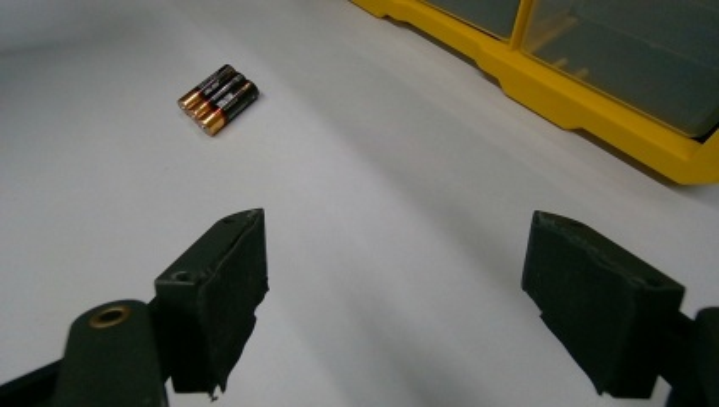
spatial distance pixel (419, 321) to the batteries located at (216, 97) (cm): 21
spatial distance pixel (551, 136) to pixel (216, 102) (cm): 23
spatial distance pixel (384, 243) to pixel (214, 340) (cm): 14
